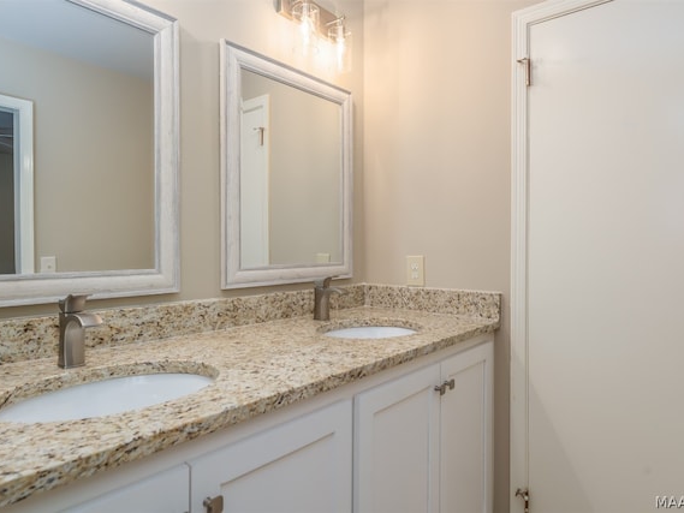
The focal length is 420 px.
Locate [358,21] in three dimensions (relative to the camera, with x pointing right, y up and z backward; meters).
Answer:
(0.08, 1.04, -1.88)

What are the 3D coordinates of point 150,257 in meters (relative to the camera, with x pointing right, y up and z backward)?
(-0.52, 0.00, -1.18)

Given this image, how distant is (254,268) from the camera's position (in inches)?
56.7

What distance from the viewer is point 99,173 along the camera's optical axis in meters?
1.09

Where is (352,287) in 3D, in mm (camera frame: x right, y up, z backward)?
(48, -136, -1835)

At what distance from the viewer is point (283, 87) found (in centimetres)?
155

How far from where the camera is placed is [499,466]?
1.54m

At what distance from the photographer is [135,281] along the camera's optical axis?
1137 mm

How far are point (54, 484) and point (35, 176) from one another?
0.75 m

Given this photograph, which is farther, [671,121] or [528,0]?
[528,0]

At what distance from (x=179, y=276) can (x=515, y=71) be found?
4.30 feet

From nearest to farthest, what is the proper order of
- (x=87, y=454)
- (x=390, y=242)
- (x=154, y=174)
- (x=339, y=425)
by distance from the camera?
(x=87, y=454), (x=339, y=425), (x=154, y=174), (x=390, y=242)

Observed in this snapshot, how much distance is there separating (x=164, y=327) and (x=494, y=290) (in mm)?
1117

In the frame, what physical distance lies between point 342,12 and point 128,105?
1.06 meters

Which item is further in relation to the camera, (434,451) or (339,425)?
(434,451)

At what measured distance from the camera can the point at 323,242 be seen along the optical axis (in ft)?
5.70

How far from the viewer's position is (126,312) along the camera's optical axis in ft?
3.67

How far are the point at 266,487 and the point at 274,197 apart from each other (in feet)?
3.25

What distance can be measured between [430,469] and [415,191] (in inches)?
40.6

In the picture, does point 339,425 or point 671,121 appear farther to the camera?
point 671,121

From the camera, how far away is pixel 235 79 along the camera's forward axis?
1.36 meters

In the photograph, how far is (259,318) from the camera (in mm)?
1438

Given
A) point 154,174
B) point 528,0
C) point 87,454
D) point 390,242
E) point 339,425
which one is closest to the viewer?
point 87,454
